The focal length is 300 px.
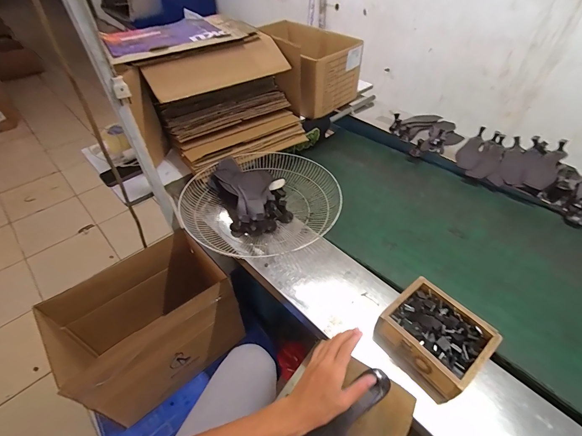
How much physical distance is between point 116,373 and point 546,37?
2144 millimetres

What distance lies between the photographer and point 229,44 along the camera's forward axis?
37.38 inches

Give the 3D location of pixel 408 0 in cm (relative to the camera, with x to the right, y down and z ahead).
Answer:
(69.7, -128.4, 175.9)

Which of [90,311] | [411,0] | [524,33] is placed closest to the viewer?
[90,311]

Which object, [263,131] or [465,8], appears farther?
[465,8]

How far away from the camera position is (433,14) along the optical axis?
1707 millimetres

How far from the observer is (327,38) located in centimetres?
131.0

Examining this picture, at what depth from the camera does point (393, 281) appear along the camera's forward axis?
0.775 m

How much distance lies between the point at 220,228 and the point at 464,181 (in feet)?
2.642

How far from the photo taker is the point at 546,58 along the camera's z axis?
1.416m

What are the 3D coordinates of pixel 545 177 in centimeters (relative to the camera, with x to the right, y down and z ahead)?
(76.4, -12.3, 88.1)

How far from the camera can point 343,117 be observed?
124.8cm

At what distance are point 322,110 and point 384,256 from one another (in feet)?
2.167

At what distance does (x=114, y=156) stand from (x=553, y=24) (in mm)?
1939

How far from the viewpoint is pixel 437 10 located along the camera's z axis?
1687 mm

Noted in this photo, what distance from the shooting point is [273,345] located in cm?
111.5

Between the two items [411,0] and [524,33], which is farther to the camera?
[411,0]

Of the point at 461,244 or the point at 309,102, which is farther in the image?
the point at 309,102

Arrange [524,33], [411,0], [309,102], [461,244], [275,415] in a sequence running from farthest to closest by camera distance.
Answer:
[411,0]
[524,33]
[309,102]
[461,244]
[275,415]

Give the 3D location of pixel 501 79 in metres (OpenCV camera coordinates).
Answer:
(1.114, -0.732, 1.562)

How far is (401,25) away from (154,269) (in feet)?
6.367

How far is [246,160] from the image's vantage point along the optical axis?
0.976m

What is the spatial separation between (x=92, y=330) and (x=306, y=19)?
2.247 metres
